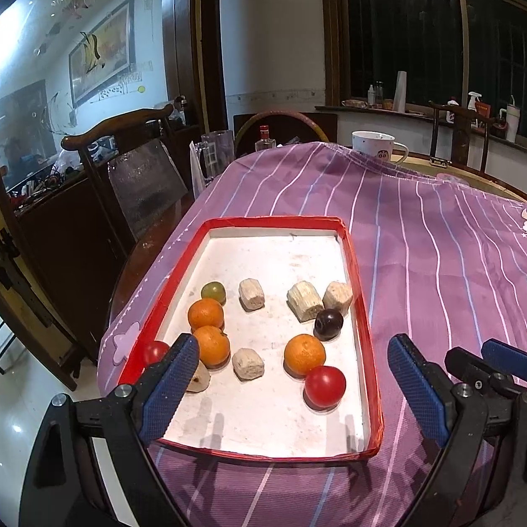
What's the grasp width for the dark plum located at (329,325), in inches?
1.0 in

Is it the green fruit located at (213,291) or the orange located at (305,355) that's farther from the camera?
The green fruit

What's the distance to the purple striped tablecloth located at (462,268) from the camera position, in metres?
0.297 m

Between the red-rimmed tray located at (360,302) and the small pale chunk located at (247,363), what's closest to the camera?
The small pale chunk

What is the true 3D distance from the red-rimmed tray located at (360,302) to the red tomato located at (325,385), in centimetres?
9.3 cm

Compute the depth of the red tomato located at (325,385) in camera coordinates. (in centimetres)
16.9 cm

